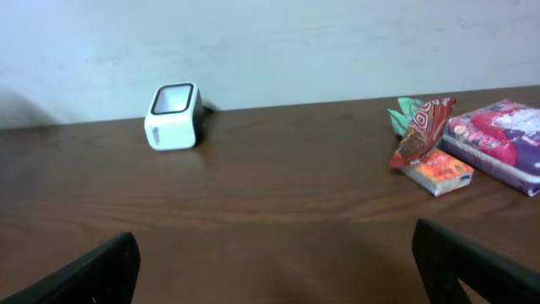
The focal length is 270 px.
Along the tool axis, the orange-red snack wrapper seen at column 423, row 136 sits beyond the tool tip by 26 centimeters.
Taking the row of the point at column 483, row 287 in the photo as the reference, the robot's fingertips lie above it.
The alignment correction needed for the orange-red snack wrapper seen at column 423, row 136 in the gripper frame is 20 centimeters right and 6 centimeters down.
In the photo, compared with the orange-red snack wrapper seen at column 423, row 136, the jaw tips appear lower.
